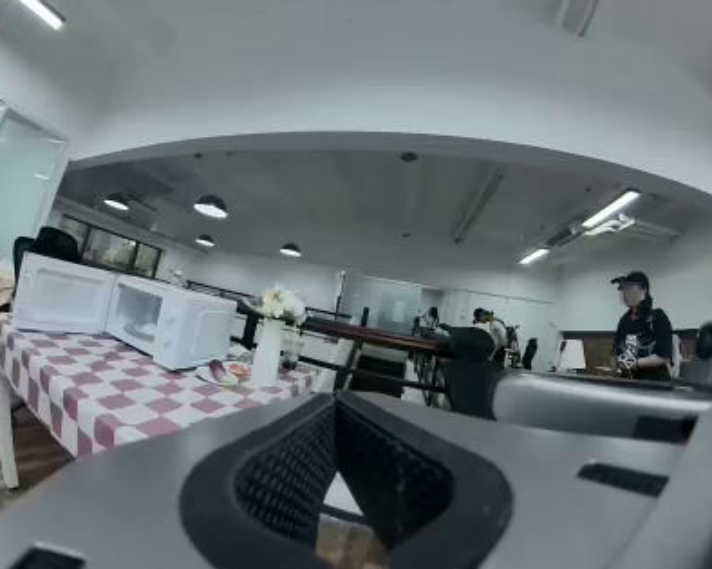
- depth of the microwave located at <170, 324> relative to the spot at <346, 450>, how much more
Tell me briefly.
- Approximately 0.63 m.
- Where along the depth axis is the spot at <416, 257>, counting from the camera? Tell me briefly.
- Maybe 6.02 m.
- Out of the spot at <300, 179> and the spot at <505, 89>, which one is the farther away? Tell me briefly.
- Looks like the spot at <300, 179>.
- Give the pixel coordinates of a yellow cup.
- This photo doesn't show any yellow cup.
